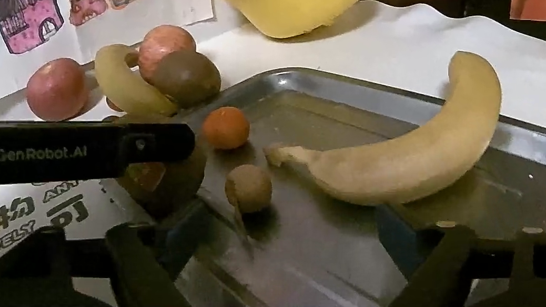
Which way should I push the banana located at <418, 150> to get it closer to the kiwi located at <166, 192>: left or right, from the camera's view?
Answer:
Left
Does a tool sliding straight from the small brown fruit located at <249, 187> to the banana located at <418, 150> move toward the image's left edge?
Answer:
No
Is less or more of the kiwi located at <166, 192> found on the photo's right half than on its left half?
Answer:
Less
